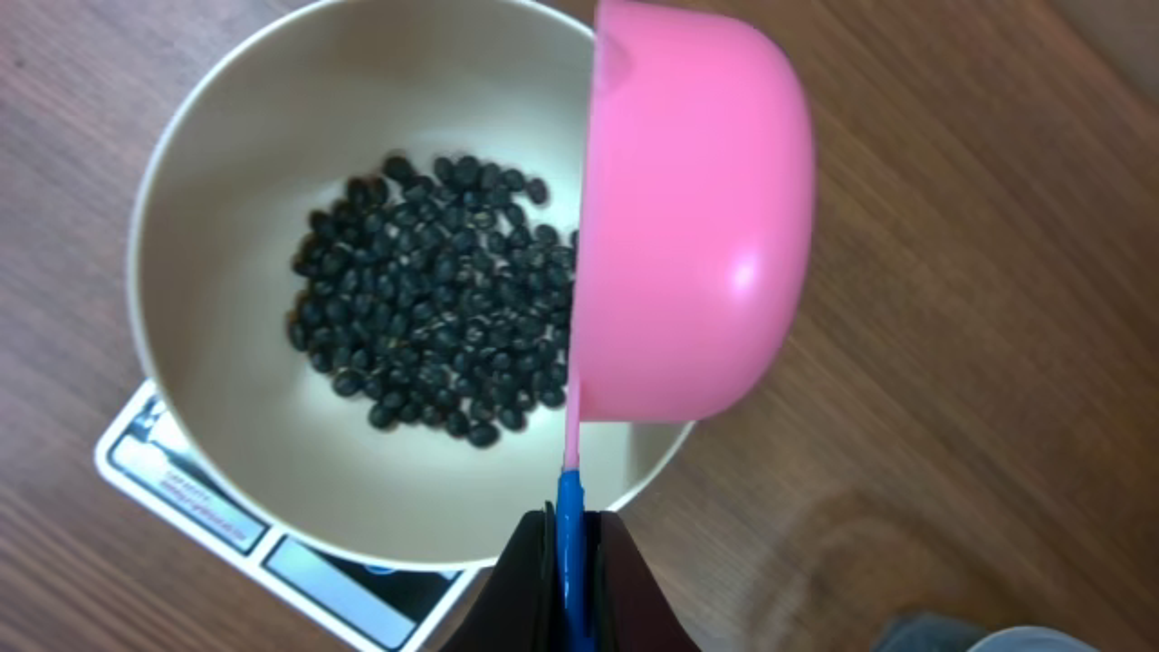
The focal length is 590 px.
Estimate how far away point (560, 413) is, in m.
0.23
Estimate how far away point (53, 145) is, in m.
0.24
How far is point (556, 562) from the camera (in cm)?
7.7
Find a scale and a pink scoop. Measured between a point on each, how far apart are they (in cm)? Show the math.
Scale: at (381, 605), depth ~ 24.1 cm
Pink scoop: at (698, 180), depth ~ 8.0 cm
Difference in the image plane ~ 16.6 cm
Depth difference = 24.1 - 8.0 = 16.1 cm
Distance = sqrt(difference in the image plane**2 + depth difference**2) = sqrt(16.6**2 + 16.1**2) = 23.1 cm
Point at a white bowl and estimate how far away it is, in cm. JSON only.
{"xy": [368, 78], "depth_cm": 19.2}
